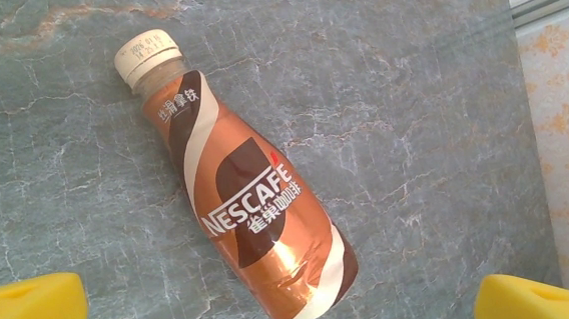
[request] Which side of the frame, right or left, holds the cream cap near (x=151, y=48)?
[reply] Left
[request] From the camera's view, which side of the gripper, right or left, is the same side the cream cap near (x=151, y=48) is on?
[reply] Left
